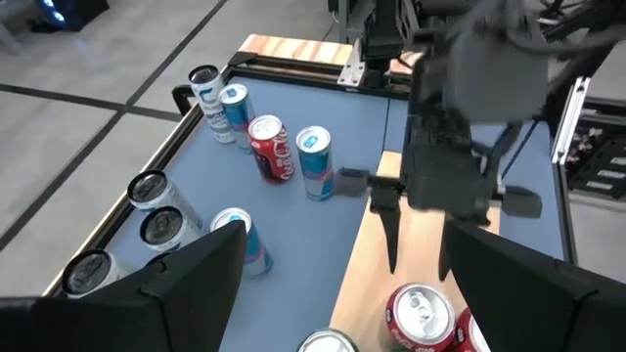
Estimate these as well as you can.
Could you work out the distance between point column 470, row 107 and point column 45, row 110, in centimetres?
268.0 cm
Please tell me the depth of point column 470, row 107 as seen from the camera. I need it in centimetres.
19.7 cm
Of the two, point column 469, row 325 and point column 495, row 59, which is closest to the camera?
Point column 495, row 59
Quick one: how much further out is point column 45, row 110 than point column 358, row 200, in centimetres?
149.9 cm
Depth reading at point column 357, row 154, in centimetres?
62.8 cm
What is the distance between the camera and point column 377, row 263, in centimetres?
44.4 cm
